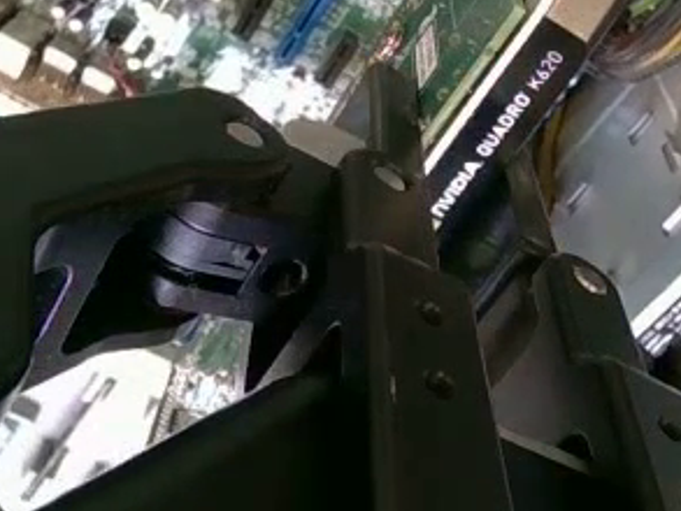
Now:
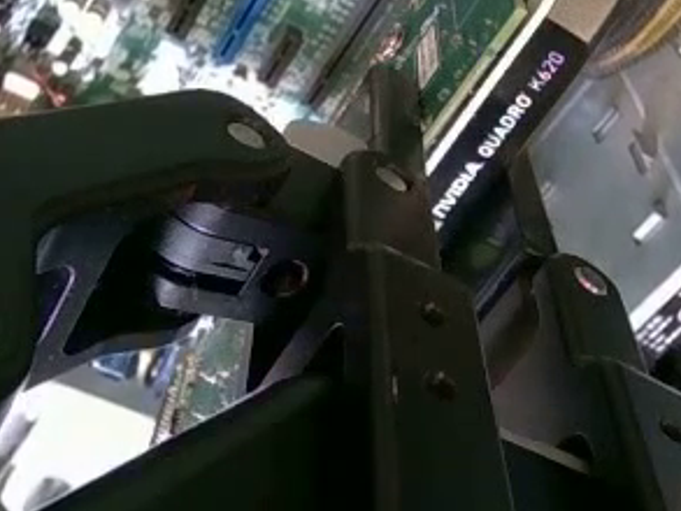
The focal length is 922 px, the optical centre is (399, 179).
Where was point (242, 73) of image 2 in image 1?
[301, 74]
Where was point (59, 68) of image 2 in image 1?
[133, 64]
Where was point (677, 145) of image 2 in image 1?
out of view
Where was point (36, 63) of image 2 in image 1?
[112, 59]
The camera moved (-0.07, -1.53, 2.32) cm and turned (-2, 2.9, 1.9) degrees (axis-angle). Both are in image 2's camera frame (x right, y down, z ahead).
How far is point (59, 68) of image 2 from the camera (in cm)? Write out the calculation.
Same point in image 1: (133, 64)
Lens distortion: small
With the camera's turn undone = (133, 64) rotated by (2, -2.9, -1.9) degrees = (76, 39)
Parallax in y = 39 - 68 = -29 px
Pixels from centre = 39 - 179 = -140 px
Depth = (focal length * move down - pixels from centre * move ahead) / parallax = (922 * (-1.53) - (-140) * 2.32) / (-29) = (-1410.66 - (-324.8)) / (-29) = -1085.86 / (-29) = 37.4 cm
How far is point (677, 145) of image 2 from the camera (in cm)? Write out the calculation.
Same point in image 1: out of view, so can't triangulate
Depth by eye: about 29.0 cm
